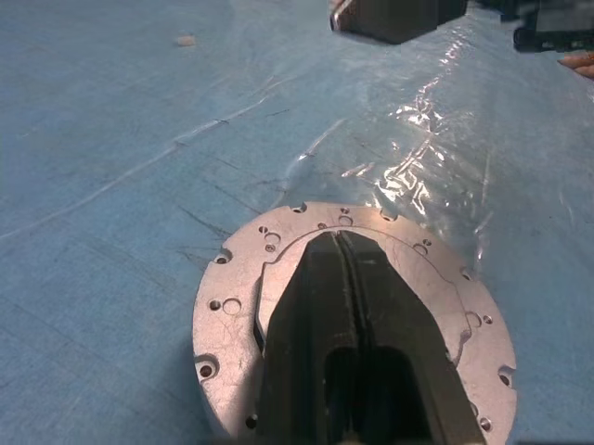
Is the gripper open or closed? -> The gripper looks closed, with its fingers together.
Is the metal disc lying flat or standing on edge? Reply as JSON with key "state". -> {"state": "lying flat"}
So how far away from us is the point at 272,340 in this picture, in cm? -> 6.4
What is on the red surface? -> The surface is blue; a round metal disc is on it.
What's farther from the viewpoint: the point at 413,19 or the point at 479,232? -> point at 479,232
